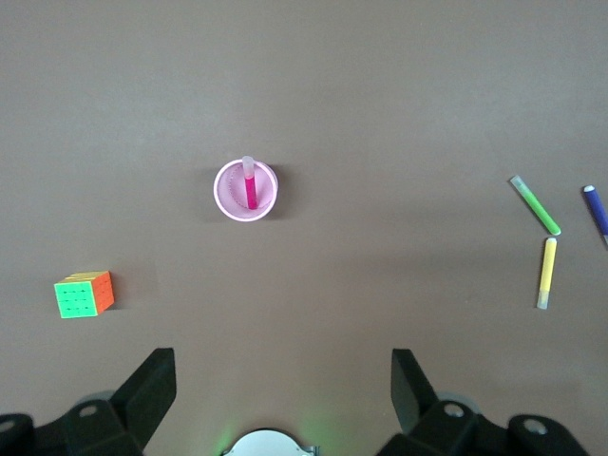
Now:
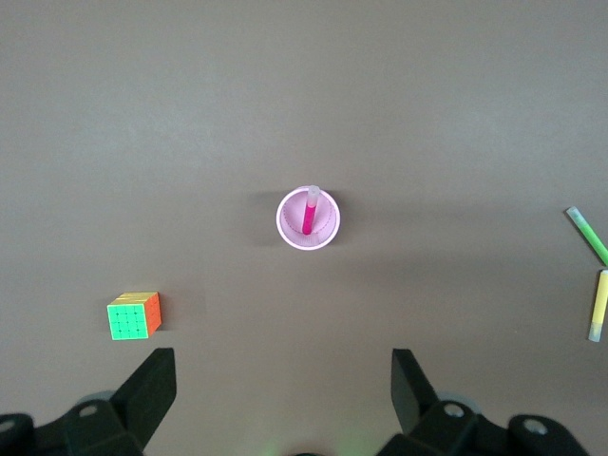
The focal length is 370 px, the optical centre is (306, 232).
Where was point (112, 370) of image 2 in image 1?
[67, 351]
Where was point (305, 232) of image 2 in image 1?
[250, 206]
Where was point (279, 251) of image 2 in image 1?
[225, 225]
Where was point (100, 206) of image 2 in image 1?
[46, 186]
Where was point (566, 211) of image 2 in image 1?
[510, 180]
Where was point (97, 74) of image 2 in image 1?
[34, 52]
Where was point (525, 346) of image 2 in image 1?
[476, 315]
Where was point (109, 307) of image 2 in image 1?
[56, 285]
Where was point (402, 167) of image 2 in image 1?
[345, 140]
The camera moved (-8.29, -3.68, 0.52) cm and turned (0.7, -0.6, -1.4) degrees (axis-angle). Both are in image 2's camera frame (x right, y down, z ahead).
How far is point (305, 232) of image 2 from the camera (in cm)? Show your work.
Same point in image 1: (250, 206)
Lens distortion: small
With the camera's turn undone = (250, 206) rotated by (-0.7, 0.6, 1.4) degrees = (255, 209)
Disparity in x = 255 - 305 = -50 px
Pixels from centre = 255 - 306 = -51 px
Depth = (focal length * move right - pixels from centre * move ahead) / disparity = (370 * (-8.29) - (-51) * 0.52) / (-50) = (-3067.3 - (-26.52)) / (-50) = -3040.78 / (-50) = 60.8 cm
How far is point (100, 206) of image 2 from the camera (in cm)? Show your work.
Same point in image 1: (46, 186)
Lens distortion: small
With the camera's turn undone = (46, 186) rotated by (-0.7, 0.6, 1.4) degrees = (53, 185)
Disparity in x = 53 - 100 = -47 px
Pixels from centre = 53 - 306 = -253 px
Depth = (focal length * move right - pixels from centre * move ahead) / disparity = (370 * (-8.29) - (-253) * 0.52) / (-47) = (-3067.3 - (-131.56)) / (-47) = -2935.74 / (-47) = 62.5 cm
